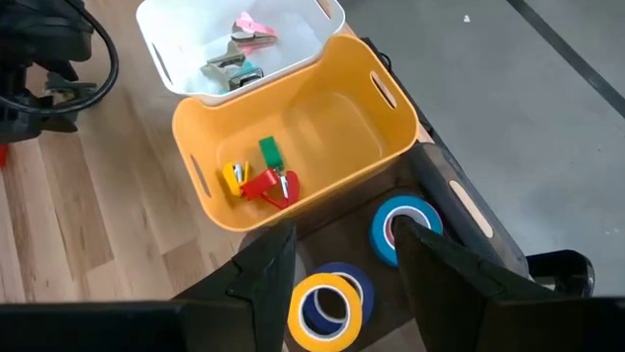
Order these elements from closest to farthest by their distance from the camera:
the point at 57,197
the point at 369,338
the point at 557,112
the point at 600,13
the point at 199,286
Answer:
the point at 199,286 < the point at 369,338 < the point at 57,197 < the point at 557,112 < the point at 600,13

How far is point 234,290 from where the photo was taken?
0.202 feet

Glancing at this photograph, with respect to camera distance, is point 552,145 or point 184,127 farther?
point 552,145

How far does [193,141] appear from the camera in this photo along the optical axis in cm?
31.4

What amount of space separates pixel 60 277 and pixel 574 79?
6.177ft

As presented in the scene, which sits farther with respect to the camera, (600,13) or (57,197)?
(600,13)

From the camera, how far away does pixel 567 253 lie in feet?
0.961

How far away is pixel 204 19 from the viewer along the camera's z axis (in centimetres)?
39.1

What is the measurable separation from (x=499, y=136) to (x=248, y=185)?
1.326m

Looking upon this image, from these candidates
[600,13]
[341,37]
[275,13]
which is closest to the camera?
[341,37]

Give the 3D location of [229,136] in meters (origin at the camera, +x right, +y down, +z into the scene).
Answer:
(-0.094, -0.044, 0.366)

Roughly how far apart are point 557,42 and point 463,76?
527 mm

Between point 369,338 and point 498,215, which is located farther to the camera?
point 498,215

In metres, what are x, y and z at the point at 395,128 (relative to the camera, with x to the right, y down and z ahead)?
(0.084, -0.049, 0.324)

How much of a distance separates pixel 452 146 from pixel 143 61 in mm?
1204

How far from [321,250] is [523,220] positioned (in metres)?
1.185

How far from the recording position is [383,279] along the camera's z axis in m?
0.313

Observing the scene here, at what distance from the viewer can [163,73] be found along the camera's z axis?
31.2cm

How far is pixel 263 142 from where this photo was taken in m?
0.351

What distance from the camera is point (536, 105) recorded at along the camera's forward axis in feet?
4.491

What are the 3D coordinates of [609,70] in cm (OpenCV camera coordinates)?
(136.1, -48.2, 141.9)

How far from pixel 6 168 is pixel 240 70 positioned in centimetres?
29.0

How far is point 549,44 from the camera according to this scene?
4.877 ft
